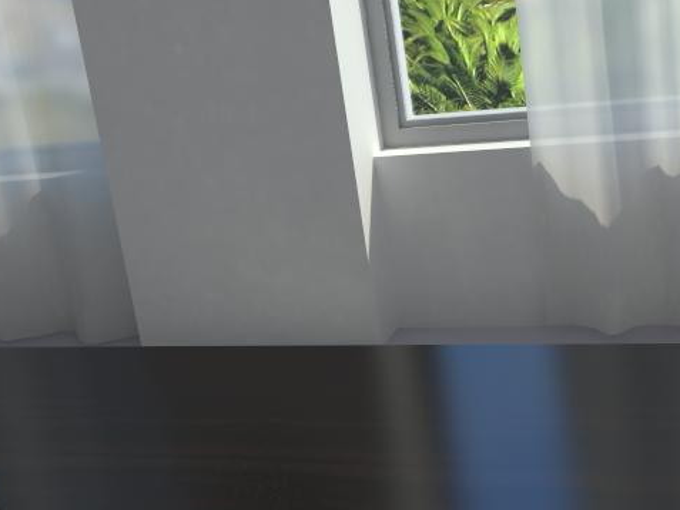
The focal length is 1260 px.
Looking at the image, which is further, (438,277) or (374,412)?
(438,277)

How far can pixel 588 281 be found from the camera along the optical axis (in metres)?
3.26

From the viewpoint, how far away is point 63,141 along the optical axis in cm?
364

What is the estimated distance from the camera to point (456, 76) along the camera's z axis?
3.43 metres

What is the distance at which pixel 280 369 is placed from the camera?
1.06m

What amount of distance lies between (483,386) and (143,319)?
282 cm

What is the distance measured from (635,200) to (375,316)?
0.76 metres

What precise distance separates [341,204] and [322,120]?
0.23 m

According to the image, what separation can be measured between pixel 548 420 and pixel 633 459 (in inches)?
3.4

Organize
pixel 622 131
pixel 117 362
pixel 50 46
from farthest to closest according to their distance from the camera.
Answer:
pixel 50 46 → pixel 622 131 → pixel 117 362

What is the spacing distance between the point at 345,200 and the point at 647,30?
2.89ft

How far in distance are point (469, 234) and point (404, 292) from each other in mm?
267

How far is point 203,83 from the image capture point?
3.38 metres

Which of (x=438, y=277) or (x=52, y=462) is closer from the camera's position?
(x=52, y=462)

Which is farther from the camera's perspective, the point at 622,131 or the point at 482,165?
the point at 482,165

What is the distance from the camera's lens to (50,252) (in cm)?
389

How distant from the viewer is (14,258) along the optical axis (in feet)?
12.7

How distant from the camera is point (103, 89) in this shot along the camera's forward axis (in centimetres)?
349

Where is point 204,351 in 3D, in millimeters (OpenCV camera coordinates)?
(-121, 86, 1133)

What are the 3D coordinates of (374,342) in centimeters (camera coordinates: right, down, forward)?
(9, 24, 346)

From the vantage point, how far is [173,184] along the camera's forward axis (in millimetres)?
3517

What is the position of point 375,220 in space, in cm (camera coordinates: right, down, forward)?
(10, -10, 345)

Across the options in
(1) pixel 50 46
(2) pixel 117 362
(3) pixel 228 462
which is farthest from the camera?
(1) pixel 50 46
